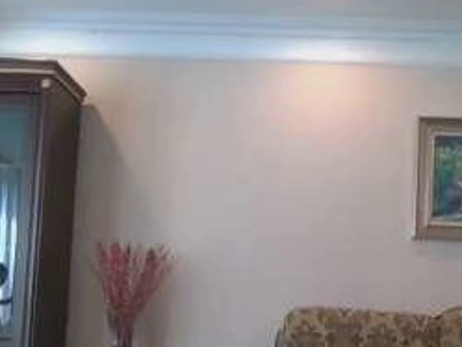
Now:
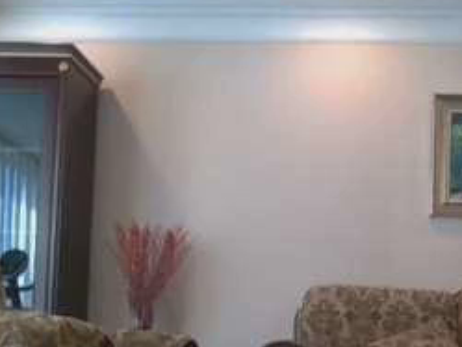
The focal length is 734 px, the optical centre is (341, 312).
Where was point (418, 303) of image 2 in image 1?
[399, 326]
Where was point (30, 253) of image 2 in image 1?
[10, 267]
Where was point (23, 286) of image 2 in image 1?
[1, 300]
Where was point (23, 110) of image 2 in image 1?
[4, 126]
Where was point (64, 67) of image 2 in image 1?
[46, 84]
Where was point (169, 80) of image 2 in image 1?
[153, 98]
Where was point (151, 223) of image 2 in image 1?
[132, 241]
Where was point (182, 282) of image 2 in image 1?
[163, 301]
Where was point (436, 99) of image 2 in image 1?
[420, 121]
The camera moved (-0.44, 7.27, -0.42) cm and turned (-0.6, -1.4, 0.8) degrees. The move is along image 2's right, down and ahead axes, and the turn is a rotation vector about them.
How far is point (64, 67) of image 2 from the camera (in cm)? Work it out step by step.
In image 1: (46, 84)
Lens distortion: small
With the camera's turn undone = (46, 84) rotated by (0.6, 1.4, -0.8) degrees = (63, 82)
Disparity in y = 82 - 67 = 15 px
Pixels from centre = 82 - 312 = -230 px
Depth = (focal length · move down - pixels from centre · move ahead) / disparity = (734 · 7.27 - (-230) · (-0.42)) / 15 = (5336.18 - 96.6) / 15 = 5239.58 / 15 = 349.3 cm
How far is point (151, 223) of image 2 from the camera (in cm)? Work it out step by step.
In image 1: (132, 241)
Lens distortion: small
With the camera's turn undone = (132, 241) rotated by (0.6, 1.4, -0.8) degrees = (150, 237)
Disparity in y = 237 - 223 = 14 px
Pixels from centre = 237 - 312 = -75 px
Depth = (focal length · move down - pixels from centre · move ahead) / disparity = (734 · 7.27 - (-75) · (-0.42)) / 14 = (5336.18 - 31.5) / 14 = 5304.68 / 14 = 378.9 cm
